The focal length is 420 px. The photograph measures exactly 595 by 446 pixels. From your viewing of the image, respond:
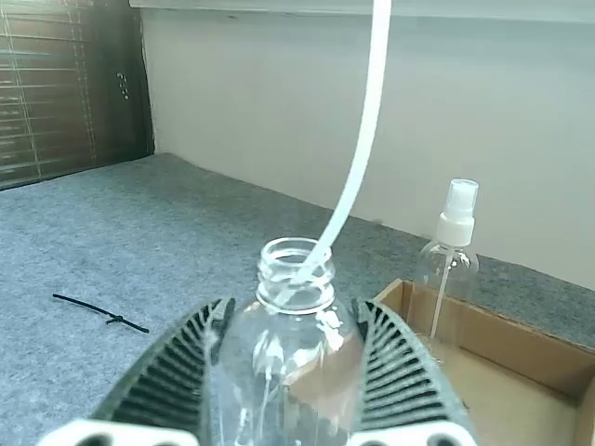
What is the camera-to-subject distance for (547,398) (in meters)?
0.287

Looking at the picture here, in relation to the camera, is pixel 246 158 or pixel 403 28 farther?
pixel 246 158

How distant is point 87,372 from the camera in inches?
11.64

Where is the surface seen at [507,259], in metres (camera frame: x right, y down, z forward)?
(0.214, 0.039, 0.454)

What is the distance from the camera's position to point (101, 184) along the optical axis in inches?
24.30

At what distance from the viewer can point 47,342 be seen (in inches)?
12.64

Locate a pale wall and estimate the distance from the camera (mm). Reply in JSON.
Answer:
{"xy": [521, 122], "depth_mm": 404}

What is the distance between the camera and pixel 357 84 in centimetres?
48.9

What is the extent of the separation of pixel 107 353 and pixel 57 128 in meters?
0.476

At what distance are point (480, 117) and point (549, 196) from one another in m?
0.103

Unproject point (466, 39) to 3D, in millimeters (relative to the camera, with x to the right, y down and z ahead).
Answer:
(152, -177, 406)

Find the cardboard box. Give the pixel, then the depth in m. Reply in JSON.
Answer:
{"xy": [483, 329], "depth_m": 0.314}

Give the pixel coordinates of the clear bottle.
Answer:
[296,273]

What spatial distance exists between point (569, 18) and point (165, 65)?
0.558m

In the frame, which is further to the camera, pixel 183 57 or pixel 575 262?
pixel 183 57

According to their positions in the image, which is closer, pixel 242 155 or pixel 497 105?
pixel 497 105

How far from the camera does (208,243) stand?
47.0cm

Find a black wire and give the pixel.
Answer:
(115, 319)

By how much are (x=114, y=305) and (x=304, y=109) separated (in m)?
0.326

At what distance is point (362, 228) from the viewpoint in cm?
51.9

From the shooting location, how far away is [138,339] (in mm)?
328
